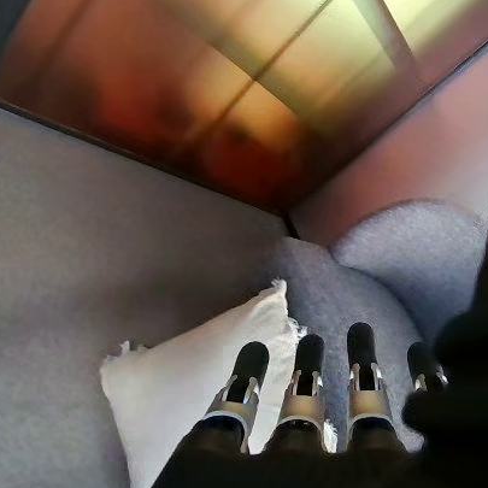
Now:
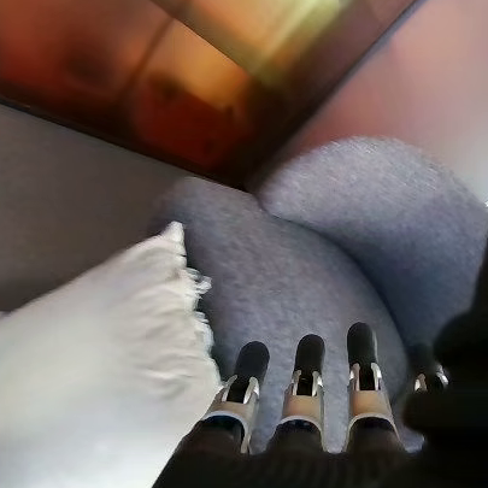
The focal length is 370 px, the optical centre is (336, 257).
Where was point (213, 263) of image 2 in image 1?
[310, 315]
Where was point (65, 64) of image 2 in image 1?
[158, 117]
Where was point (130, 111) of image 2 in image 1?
[203, 154]
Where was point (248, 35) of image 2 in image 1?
[313, 94]
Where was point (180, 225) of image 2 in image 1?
[284, 283]
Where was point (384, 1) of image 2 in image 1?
[433, 67]
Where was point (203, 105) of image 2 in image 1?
[264, 149]
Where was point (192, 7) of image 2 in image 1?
[270, 72]
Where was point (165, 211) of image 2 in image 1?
[265, 264]
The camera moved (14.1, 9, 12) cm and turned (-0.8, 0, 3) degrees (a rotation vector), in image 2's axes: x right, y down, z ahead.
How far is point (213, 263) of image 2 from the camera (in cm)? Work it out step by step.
Match in image 1: (310, 315)
Lens distortion: small
Without the rotation = (310, 315) rotated by (0.8, 0, -3) degrees = (313, 311)
Shift in x = 313 − 213 = 100 px
Pixels from centre = 313 − 336 = -23 px
Depth = (focal length × move right − pixels from centre × move ahead) ÷ shift = (370 × 14.1 − (-23) × 12) ÷ 100 = (5217 − (-276)) ÷ 100 = 5493 ÷ 100 = 54.9 cm
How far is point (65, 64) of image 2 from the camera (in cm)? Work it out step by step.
Match in image 1: (158, 117)
Lens distortion: small
Without the rotation = (158, 117) rotated by (0.8, 0, -3) degrees = (150, 121)
Shift in x = 150 − 65 = 85 px
Pixels from centre = 150 − 336 = -186 px
Depth = (focal length × move right − pixels from centre × move ahead) ÷ shift = (370 × 14.1 − (-186) × 12) ÷ 85 = (5217 − (-2232)) ÷ 85 = 7449 ÷ 85 = 87.6 cm
